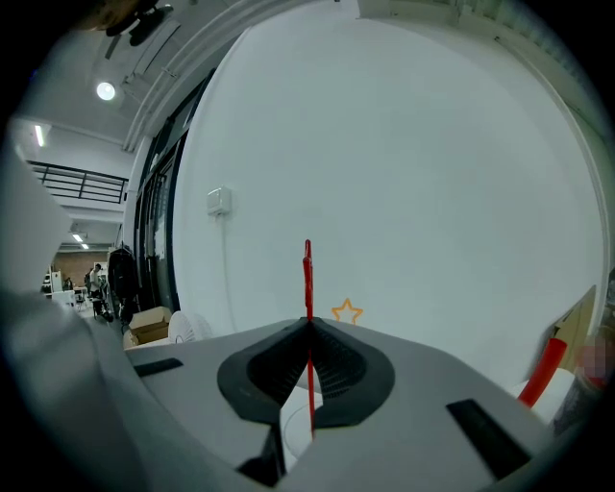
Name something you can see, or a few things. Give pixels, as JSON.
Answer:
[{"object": "star stick", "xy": [307, 274]}]

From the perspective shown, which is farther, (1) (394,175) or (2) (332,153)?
(2) (332,153)

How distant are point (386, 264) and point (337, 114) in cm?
40.9

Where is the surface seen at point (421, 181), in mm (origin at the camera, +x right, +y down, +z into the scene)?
(239, -141, 247)

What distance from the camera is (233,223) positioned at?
43.2 centimetres

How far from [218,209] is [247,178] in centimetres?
13.8

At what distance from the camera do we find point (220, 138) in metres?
0.485

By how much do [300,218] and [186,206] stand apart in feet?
1.891

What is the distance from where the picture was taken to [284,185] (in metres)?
0.365

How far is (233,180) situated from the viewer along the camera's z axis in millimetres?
440

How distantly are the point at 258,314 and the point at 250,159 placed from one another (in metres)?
0.486

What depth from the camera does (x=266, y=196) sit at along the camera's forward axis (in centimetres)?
38.6

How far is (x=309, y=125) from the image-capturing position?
341mm

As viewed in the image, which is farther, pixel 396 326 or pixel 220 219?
pixel 220 219

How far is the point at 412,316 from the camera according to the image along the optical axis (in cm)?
24.8

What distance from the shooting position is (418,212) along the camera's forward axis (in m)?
0.251

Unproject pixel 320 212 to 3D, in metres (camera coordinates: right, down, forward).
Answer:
(0.027, -0.080, 0.327)

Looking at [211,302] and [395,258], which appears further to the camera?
[211,302]
